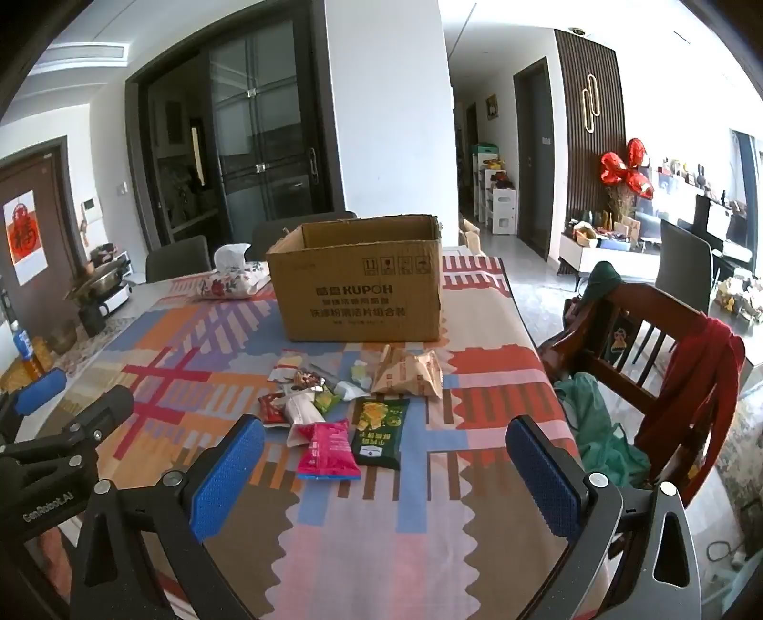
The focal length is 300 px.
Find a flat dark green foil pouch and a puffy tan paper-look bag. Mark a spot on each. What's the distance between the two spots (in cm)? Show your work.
Flat dark green foil pouch: at (380, 435), depth: about 27.3 cm
Puffy tan paper-look bag: at (410, 374), depth: about 32.1 cm
Difference in the image plane: about 6.3 cm
Depth difference = 32.1 - 27.3 = 4.8 cm
Total distance = sqrt(difference in the image plane^2 + depth difference^2) = sqrt(6.3^2 + 4.8^2) = 7.9 cm
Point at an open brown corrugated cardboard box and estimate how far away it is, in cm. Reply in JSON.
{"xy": [357, 291], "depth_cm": 37.6}
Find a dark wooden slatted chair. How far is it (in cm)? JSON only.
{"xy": [634, 334], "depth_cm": 40.5}
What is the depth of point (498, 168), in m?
3.261
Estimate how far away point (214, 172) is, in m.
1.421
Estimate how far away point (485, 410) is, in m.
0.298
